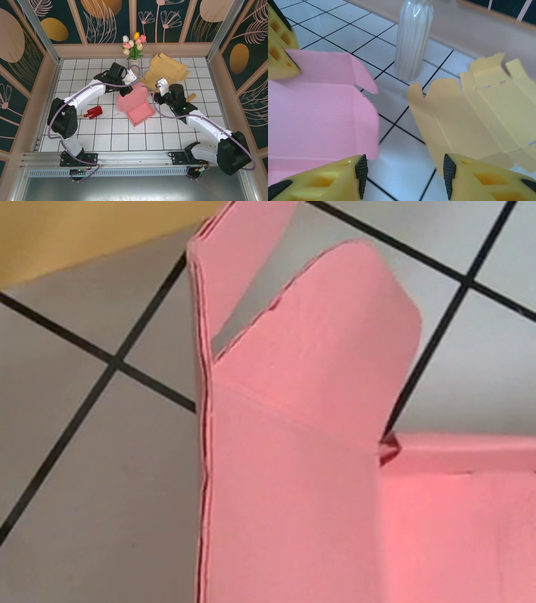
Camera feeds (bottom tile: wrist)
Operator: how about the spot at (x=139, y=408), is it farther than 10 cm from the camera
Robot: yes
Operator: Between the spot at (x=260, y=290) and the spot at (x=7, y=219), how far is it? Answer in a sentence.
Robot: The segment joining the spot at (x=7, y=219) and the spot at (x=260, y=290) has a length of 9.9 cm.
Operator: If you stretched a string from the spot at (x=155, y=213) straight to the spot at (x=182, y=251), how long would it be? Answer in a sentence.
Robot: The distance separating the spot at (x=155, y=213) and the spot at (x=182, y=251) is roughly 2.2 cm.
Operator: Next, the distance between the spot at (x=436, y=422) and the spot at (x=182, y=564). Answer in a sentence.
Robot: distance from the spot at (x=436, y=422) to the spot at (x=182, y=564) is roughly 10.8 cm
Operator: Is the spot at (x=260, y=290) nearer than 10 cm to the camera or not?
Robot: no
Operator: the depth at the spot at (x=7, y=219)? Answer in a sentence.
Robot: Along the camera's viewing axis, the spot at (x=7, y=219) is 25.1 cm out.
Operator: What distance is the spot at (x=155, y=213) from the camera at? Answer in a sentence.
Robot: Seen from the camera, the spot at (x=155, y=213) lies at a depth of 25.5 cm.
